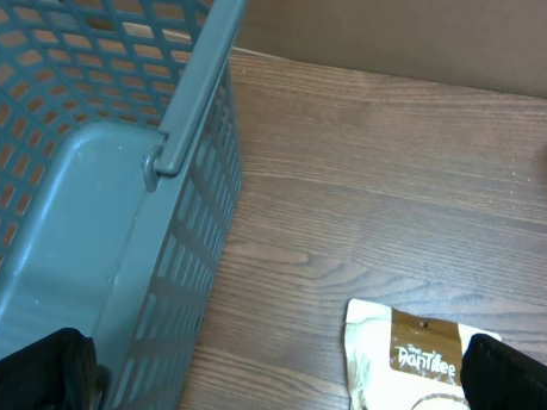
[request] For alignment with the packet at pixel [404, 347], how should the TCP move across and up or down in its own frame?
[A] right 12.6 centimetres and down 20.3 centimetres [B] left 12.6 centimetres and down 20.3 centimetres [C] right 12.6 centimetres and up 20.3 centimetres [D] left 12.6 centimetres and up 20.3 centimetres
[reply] A
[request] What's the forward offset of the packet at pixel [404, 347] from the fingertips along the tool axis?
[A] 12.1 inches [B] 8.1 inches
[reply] B
